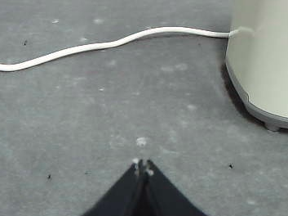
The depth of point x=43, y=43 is 0.49m.
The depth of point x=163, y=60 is 0.46m.
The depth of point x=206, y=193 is 0.28m.
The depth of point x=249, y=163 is 0.31m.
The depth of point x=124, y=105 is 0.38m.
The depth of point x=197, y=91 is 0.40m.
